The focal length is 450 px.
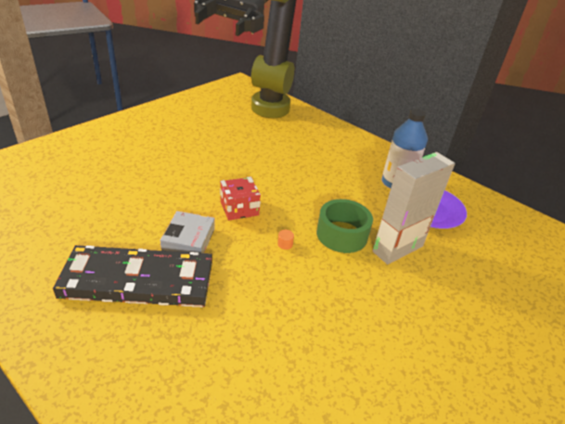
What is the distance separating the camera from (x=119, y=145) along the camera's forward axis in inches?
39.95

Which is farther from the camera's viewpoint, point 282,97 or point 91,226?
point 282,97

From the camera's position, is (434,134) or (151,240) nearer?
(151,240)

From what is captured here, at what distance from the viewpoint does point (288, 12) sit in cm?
105.9

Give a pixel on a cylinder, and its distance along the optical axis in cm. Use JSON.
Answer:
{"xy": [286, 239], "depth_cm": 78.4}

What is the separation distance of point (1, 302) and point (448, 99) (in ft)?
5.097

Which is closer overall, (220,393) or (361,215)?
(220,393)

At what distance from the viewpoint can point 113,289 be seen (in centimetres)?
66.6

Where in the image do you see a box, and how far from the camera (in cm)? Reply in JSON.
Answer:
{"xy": [239, 198], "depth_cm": 82.1}

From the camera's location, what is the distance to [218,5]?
84.5 cm

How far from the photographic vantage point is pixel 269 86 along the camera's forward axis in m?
1.135

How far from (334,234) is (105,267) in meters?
0.376

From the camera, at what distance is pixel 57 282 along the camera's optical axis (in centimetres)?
66.7

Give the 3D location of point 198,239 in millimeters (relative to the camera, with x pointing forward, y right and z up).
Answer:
(759, -141, -47)

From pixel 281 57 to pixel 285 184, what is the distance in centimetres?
35.3

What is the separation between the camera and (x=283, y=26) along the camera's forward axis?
1072mm

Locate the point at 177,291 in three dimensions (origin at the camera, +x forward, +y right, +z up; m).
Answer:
(0.673, -0.156, -0.119)

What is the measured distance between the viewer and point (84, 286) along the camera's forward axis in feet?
2.186

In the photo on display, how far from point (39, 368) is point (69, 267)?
159 mm
